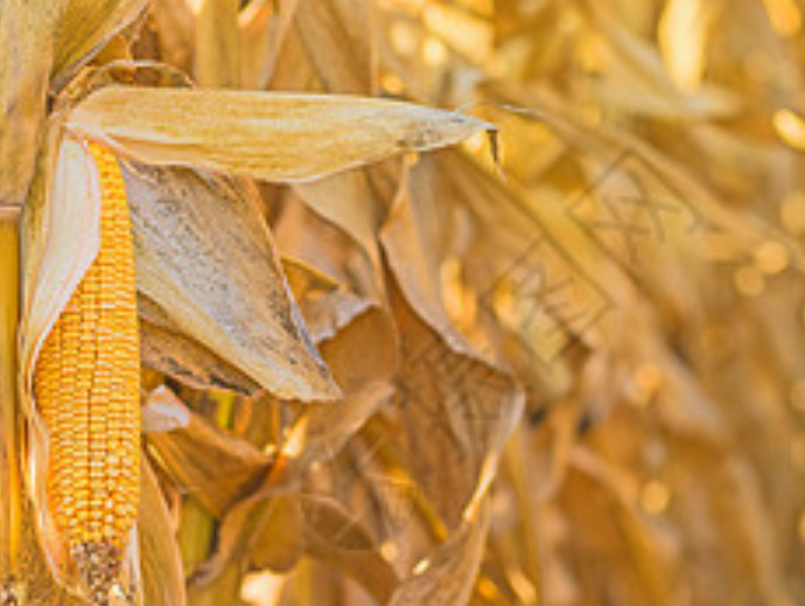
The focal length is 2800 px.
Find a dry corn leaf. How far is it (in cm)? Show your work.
Location: (264, 131)
Opposite edges: (68, 120), (488, 127)
Apparent size = √((488 - 68)² + (127 - 120)²) = 420 px
Real size ≈ 18.1 cm
Distance = focal length × real size / apparent size = 2800 × 18.1 / 420 = 120.7 cm
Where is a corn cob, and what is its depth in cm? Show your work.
Location: (96, 401)
Opposite edges: (92, 597), (106, 152)
Apparent size = √((106 - 92)² + (597 - 152)²) = 445 px
Real size ≈ 18.2 cm
Distance = focal length × real size / apparent size = 2800 × 18.2 / 445 = 114.5 cm
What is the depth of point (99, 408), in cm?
114.3
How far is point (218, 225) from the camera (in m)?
1.229
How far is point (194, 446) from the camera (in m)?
1.339
